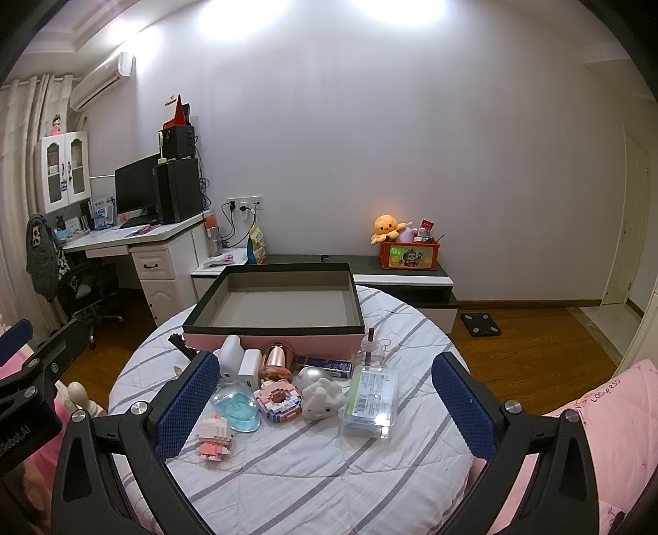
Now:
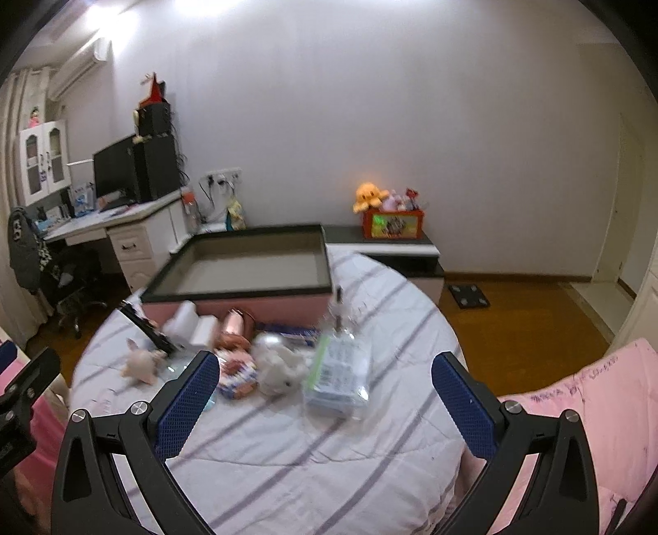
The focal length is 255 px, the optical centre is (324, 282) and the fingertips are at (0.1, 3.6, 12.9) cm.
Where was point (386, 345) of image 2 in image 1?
[409, 377]
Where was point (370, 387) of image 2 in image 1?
[397, 412]
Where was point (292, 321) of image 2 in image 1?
[328, 355]
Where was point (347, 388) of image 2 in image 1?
[379, 413]
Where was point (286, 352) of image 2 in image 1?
[327, 383]
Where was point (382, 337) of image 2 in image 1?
[405, 370]
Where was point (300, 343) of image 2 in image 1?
[336, 374]
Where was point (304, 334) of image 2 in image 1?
[338, 367]
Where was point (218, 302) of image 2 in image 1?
[261, 337]
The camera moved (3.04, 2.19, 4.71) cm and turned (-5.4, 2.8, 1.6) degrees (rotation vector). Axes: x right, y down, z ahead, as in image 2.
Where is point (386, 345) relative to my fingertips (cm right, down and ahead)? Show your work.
Match in image 1: (409, 377)
Lens distortion: small
Without the rotation = (409, 377) rotated by (5.4, -2.8, -1.6) degrees = (395, 347)
Parallax in x = 395 - 386 = 9 px, too small to triangulate
Estimated depth ≈ 29.4 cm
Right of the camera ≈ 7.5 cm
Down from the camera ≈ 7.6 cm
Offset = (right, down, depth) - fingertips = (7.5, 7.6, 29.4) - (0.1, 3.6, 12.9) = (7.4, 4.0, 16.5) cm
Between the fingers? no
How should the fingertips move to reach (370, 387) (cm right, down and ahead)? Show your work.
Match in image 1: (397, 412)
Lens distortion: too large to triangulate
Estimated depth ≈ 24.4 cm
Right of the camera ≈ 4.8 cm
Down from the camera ≈ 10.8 cm
Offset = (right, down, depth) - fingertips = (4.8, 10.8, 24.4) - (0.1, 3.6, 12.9) = (4.7, 7.2, 11.5) cm
Between the fingers? no
